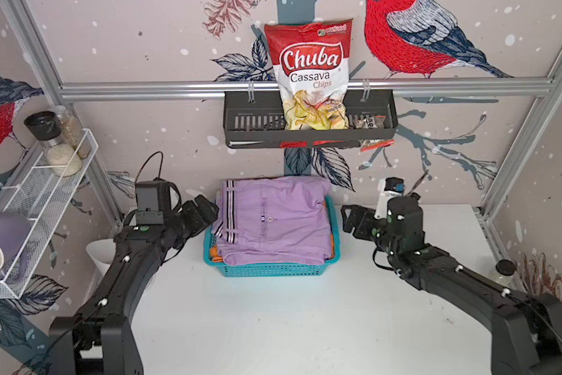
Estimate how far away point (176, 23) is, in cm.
86.2
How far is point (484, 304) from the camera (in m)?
0.554
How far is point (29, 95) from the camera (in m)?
0.878
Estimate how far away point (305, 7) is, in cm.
85.3
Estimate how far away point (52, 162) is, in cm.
84.7
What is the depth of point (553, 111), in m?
0.975
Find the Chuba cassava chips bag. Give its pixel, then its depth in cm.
(310, 57), 81.5 cm
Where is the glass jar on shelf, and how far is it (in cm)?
(70, 126), 86.5 cm
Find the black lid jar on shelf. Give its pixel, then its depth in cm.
(47, 125), 79.2 cm
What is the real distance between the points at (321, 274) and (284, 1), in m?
0.654
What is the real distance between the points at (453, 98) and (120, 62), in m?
0.832
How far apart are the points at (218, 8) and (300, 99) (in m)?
0.265
